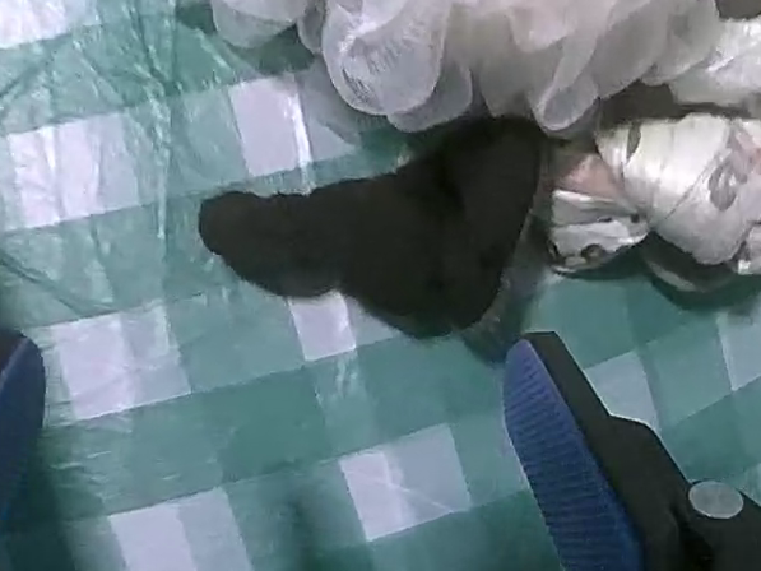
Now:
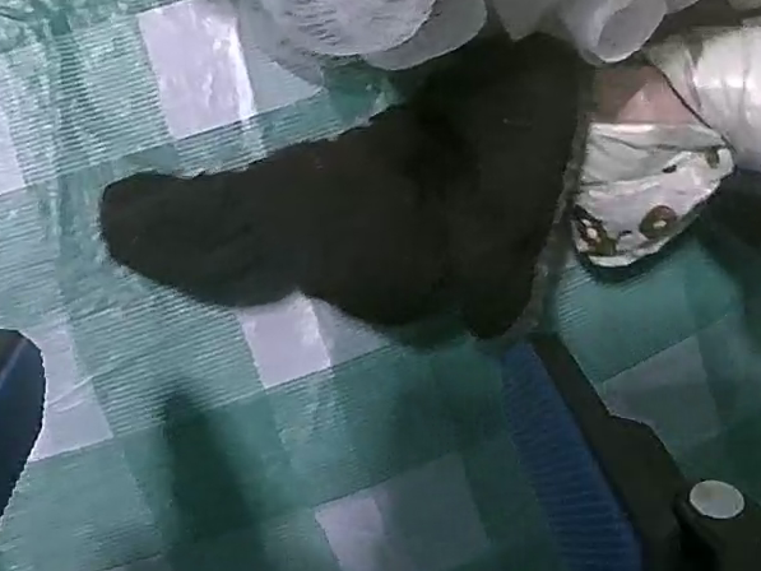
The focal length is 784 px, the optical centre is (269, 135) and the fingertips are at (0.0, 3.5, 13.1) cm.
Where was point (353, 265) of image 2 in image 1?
[374, 272]
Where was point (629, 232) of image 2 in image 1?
[573, 255]
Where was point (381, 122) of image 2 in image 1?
[403, 171]
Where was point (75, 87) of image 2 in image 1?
[181, 134]
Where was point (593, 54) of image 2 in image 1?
[543, 123]
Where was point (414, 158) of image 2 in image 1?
[421, 196]
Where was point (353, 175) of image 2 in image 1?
[379, 204]
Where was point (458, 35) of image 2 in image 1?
[454, 108]
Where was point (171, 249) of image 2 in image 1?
[245, 253]
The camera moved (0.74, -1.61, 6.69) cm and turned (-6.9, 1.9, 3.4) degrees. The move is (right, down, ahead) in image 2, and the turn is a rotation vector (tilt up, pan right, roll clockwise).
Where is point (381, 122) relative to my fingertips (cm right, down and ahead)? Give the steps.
In image 1: (403, 171)
Lens distortion: small
With the camera's turn undone = (403, 171) rotated by (6.9, -1.9, -3.4) degrees = (376, 69)
Parallax in y = 69 - 122 = -53 px
Pixels from centre = 69 - 135 = -66 px
Depth = (focal length · move down - pixels from centre · move ahead) / parallax = (784 · (-1.61) - (-66) · 6.69) / (-53) = (-1262.24 - (-441.54)) / (-53) = -820.7 / (-53) = 15.5 cm
Right of the camera = (x - centre x) · depth / focal length = (381 - 269) · 15.5 / 784 = 2.2 cm
Down from the camera = (y - centre y) · depth / focal length = (122 - 135) · 15.5 / 784 = -0.3 cm
From the fingertips = (right, down, depth) - fingertips = (2.2, -0.3, 15.5) - (0.0, 3.5, 13.1) = (2.2, -3.8, 2.4) cm
Between the fingers? no
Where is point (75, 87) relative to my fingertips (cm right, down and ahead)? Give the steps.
In image 1: (181, 134)
Lens distortion: small
With the camera's turn undone = (181, 134) rotated by (6.9, -1.9, -3.4) degrees = (151, 45)
Parallax in x = 151 - 75 = 76 px
Pixels from centre = 151 - 269 = -118 px
Depth = (focal length · move right - pixels from centre · move ahead) / parallax = (784 · 0.74 - (-118) · 6.69) / 76 = (580.16 - (-789.42)) / 76 = 1369.58 / 76 = 18.0 cm
Right of the camera = (x - centre x) · depth / focal length = (75 - 269) · 18.0 / 784 = -4.5 cm
Down from the camera = (y - centre y) · depth / focal length = (87 - 135) · 18.0 / 784 = -1.1 cm
From the fingertips = (right, down, depth) - fingertips = (-4.5, -1.1, 18.0) - (0.0, 3.5, 13.1) = (-4.5, -4.6, 4.9) cm
Between the fingers? no
